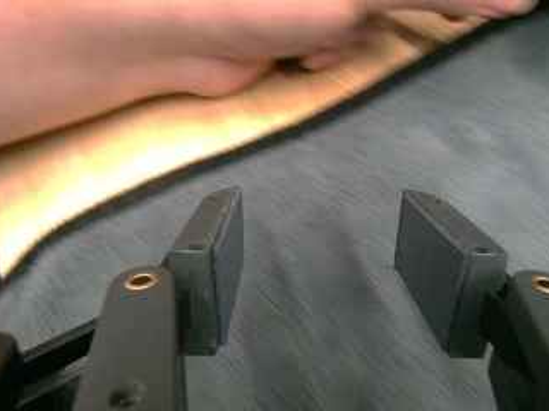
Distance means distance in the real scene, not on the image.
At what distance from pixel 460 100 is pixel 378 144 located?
48 millimetres

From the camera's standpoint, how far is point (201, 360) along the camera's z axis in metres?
0.11

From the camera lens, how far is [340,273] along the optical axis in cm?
12.5

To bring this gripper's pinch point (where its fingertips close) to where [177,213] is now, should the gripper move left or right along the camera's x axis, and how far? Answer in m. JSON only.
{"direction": "left", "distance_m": 0.049}

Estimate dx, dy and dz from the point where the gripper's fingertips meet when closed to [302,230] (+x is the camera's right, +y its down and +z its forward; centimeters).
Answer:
(-0.4, 0.2, 2.2)

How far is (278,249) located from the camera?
130 mm

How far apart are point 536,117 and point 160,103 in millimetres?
163

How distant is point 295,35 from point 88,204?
0.314 feet

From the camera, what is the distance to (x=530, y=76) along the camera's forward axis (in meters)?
0.17

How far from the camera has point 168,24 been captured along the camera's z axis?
122 mm

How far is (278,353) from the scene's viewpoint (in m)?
0.11

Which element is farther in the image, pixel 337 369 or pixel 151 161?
pixel 151 161

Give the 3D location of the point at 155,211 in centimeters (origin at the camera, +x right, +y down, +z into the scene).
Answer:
(-4.4, 0.2, 13.9)

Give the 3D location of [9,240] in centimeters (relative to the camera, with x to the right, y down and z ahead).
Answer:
(-9.0, 1.2, 13.0)

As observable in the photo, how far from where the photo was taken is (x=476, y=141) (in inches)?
6.00

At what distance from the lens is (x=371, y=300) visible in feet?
0.40

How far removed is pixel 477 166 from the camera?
0.15 m

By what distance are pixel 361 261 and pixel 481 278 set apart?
0.06 metres

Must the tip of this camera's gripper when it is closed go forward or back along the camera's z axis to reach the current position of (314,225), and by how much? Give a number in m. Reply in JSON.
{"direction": "forward", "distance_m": 0.023}

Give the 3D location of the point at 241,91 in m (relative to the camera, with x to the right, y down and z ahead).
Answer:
(-0.014, -0.049, 0.161)

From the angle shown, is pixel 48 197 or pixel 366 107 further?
pixel 366 107

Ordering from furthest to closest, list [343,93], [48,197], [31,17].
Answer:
1. [343,93]
2. [48,197]
3. [31,17]

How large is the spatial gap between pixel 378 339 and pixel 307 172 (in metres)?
0.07

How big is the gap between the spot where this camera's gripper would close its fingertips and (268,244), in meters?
0.03

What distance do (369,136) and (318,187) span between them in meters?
0.03

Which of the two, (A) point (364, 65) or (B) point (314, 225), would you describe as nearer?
(B) point (314, 225)

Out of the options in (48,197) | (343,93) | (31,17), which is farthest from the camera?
(343,93)
